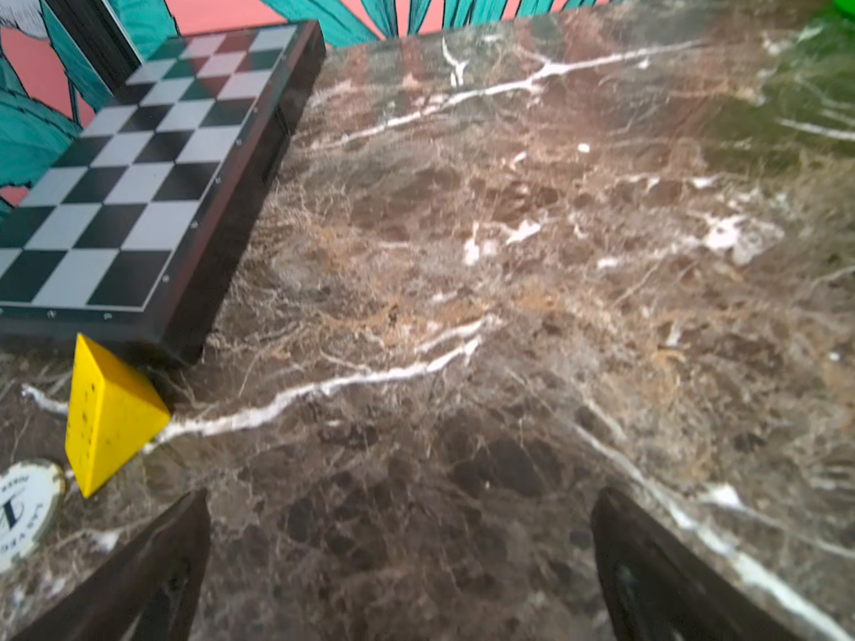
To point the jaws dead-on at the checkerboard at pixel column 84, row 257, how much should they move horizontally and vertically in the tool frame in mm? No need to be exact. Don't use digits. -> Left by one hundred fifty-eight millimetres, up by thirteen millimetres.
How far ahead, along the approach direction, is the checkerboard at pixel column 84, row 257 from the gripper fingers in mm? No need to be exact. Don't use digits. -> One hundred nineteen millimetres.
